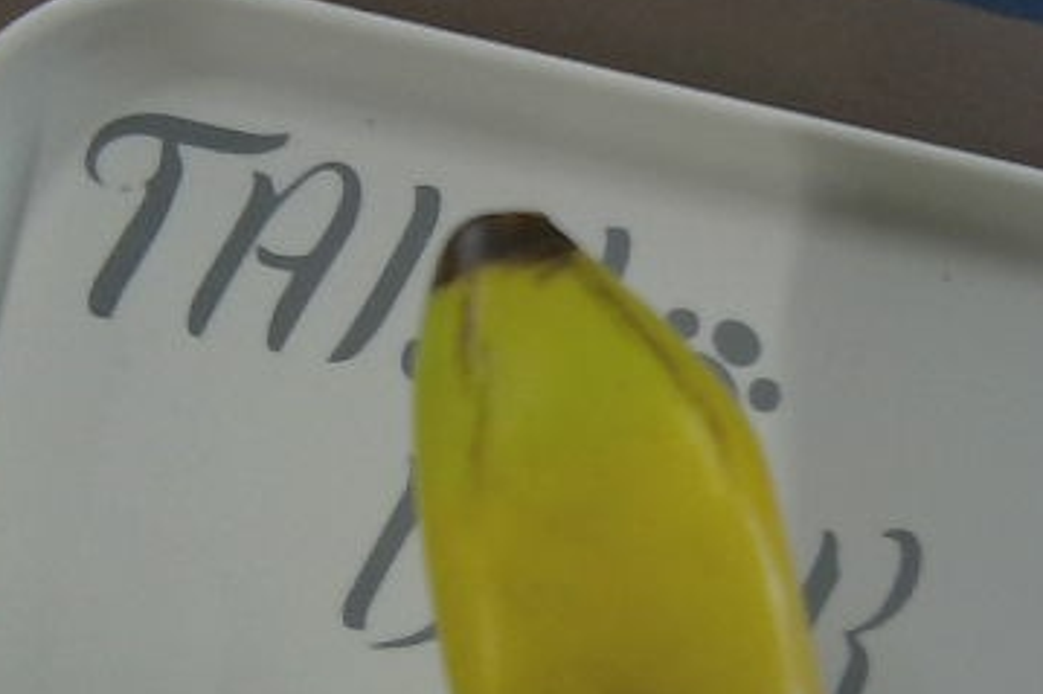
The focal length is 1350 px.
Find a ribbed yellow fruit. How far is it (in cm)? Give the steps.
Position in the image: (620, 614)
Edge pixels: (452, 683), (801, 603)
Apparent size = sqrt((801 - 452)^2 + (683 - 603)^2) = 358 px
True size ≈ 3.3 cm
Distance = focal length * true size / apparent size = 1350 * 3.3 / 358 = 12.4 cm
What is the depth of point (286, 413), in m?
0.190
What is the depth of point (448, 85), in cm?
19.4
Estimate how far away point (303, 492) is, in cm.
19.0
